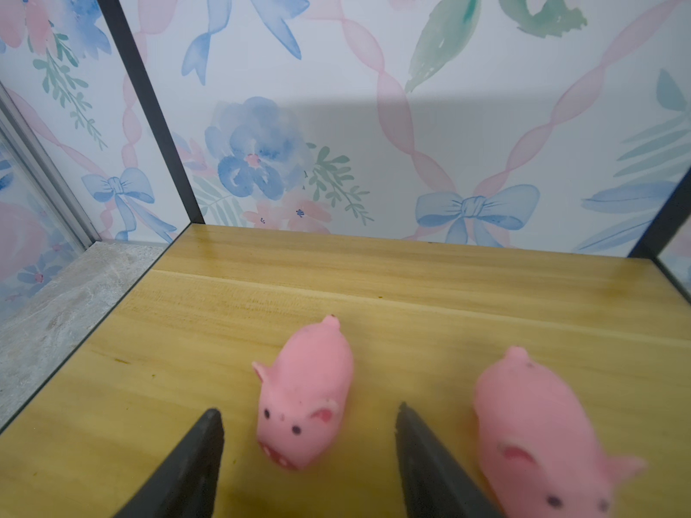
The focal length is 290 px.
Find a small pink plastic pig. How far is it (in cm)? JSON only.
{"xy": [551, 472], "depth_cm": 7.5}
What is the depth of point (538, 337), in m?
0.130
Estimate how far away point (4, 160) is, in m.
0.470
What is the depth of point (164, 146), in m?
0.196
